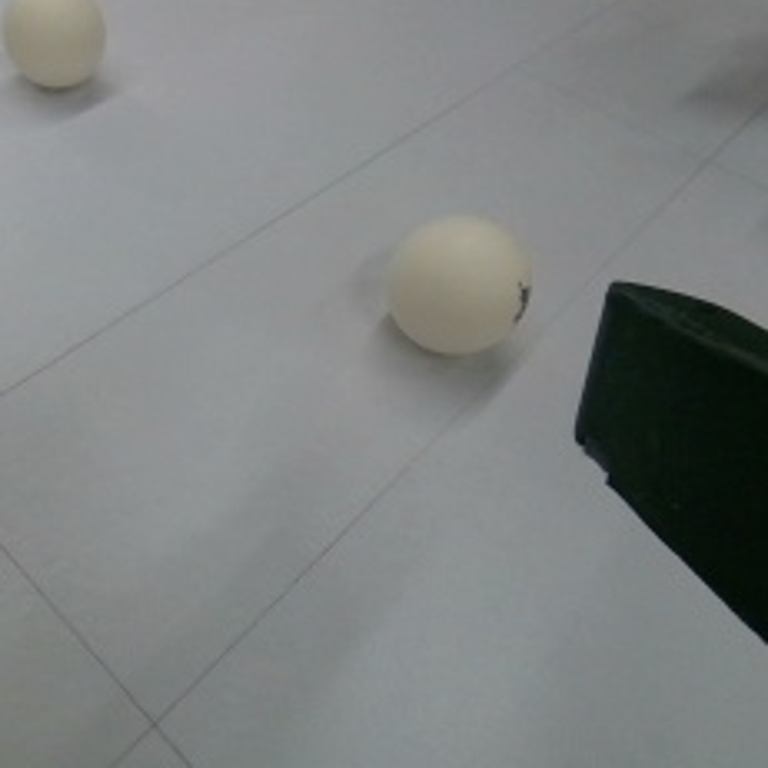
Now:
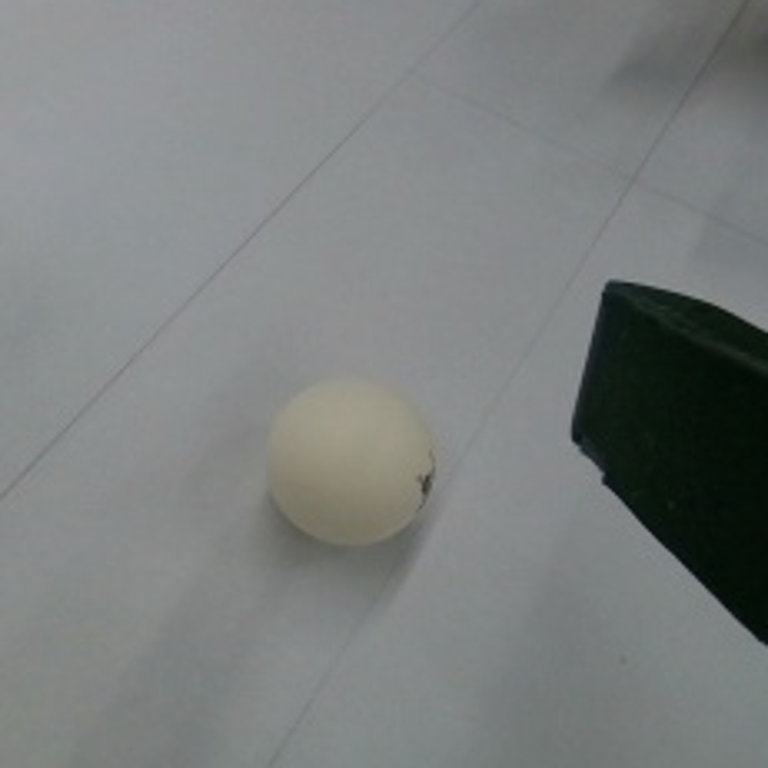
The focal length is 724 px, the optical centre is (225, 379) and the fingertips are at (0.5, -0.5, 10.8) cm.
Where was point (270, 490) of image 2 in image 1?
[387, 312]
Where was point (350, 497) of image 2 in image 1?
[460, 293]
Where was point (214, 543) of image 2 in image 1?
[331, 351]
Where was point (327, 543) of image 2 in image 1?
[429, 351]
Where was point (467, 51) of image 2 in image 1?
[565, 58]
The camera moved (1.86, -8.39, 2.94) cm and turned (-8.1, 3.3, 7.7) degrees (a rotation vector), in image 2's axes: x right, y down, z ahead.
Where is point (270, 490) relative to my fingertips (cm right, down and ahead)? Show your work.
Match in image 1: (387, 312)
Lens distortion: small
With the camera's turn undone = (387, 312) rotated by (8.1, -3.3, -7.7) degrees = (330, 189)
Disparity in y = 189 - 490 = -301 px
Pixels from centre = 189 - 379 = -190 px
Depth = (focal length * move down - pixels from centre * move ahead) / disparity = (724 * (-8.39) - (-190) * 2.94) / (-301) = (-6074.36 - (-558.6)) / (-301) = -5515.76 / (-301) = 18.3 cm
Right of the camera = (x - centre x) * depth / focal length = (270 - 225) * 18.3 / 724 = 1.1 cm
Down from the camera = (y - centre y) * depth / focal length = (490 - 379) * 18.3 / 724 = 2.8 cm
Offset = (right, down, depth) - fingertips = (1.1, 2.8, 18.3) - (0.5, -0.5, 10.8) = (0.6, 3.3, 7.5) cm
Between the fingers? no
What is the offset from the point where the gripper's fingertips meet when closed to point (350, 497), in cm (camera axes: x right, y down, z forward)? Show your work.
Match in image 1: (460, 293)
Lens distortion: small
With the camera's turn undone = (460, 293) rotated by (8.1, -3.3, -7.7) degrees = (400, 161)
Disparity in y = 161 - 497 = -336 px
Pixels from centre = 161 - 379 = -218 px
Depth = (focal length * move down - pixels from centre * move ahead) / disparity = (724 * (-8.39) - (-218) * 2.94) / (-336) = (-6074.36 - (-640.92)) / (-336) = -5433.44 / (-336) = 16.2 cm
Right of the camera = (x - centre x) * depth / focal length = (350 - 225) * 16.2 / 724 = 2.8 cm
Down from the camera = (y - centre y) * depth / focal length = (497 - 379) * 16.2 / 724 = 2.6 cm
Offset = (right, down, depth) - fingertips = (2.8, 2.6, 16.2) - (0.5, -0.5, 10.8) = (2.3, 3.1, 5.4) cm
Between the fingers? no
